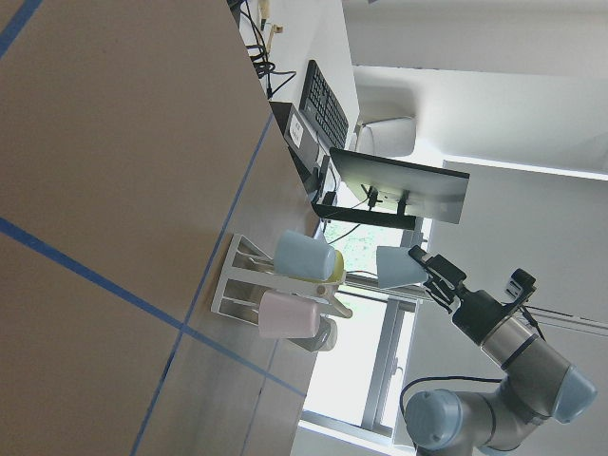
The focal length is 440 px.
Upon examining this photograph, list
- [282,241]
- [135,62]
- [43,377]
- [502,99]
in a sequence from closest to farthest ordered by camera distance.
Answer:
1. [43,377]
2. [135,62]
3. [282,241]
4. [502,99]

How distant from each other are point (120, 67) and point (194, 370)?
44.2 cm

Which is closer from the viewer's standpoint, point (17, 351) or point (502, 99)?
point (17, 351)

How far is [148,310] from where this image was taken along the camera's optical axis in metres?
0.547

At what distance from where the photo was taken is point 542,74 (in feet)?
6.663

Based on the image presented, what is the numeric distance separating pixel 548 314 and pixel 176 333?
1.072 metres

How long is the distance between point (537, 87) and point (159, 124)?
2.128 m

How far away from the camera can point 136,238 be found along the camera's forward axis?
19.81 inches

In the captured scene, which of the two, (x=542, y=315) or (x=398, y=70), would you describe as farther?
(x=398, y=70)

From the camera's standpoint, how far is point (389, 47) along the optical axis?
7.505 feet

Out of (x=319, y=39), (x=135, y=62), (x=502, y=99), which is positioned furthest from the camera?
(x=502, y=99)

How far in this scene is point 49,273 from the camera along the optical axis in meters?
0.401

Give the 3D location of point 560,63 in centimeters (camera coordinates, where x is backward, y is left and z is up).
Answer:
(-202.1, -117.9, 77.0)

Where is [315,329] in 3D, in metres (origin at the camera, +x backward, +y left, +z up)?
(-0.670, -0.017, -0.150)

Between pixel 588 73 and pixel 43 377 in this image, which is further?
pixel 588 73

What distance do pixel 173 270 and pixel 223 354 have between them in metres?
0.241

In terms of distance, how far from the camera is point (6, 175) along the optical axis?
1.142 ft

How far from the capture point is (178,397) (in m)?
0.644

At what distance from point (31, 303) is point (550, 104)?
7.915 feet

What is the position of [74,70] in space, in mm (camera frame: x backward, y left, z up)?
(-391, 204, 142)

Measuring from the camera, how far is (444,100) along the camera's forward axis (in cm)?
235.6

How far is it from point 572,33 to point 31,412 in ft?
8.115

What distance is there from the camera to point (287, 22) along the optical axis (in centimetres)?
101.6
